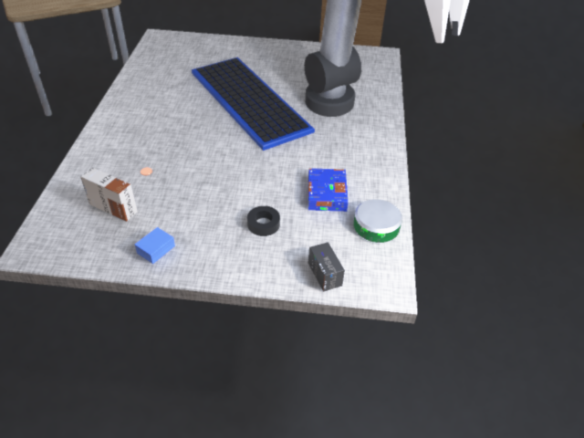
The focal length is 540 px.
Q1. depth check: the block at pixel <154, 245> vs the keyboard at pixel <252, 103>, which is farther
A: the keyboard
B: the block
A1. A

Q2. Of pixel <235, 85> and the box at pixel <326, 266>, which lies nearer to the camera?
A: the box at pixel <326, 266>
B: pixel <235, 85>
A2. A

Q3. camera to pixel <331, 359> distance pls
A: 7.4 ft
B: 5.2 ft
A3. B

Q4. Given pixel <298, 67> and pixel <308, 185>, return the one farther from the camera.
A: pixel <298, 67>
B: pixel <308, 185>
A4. A

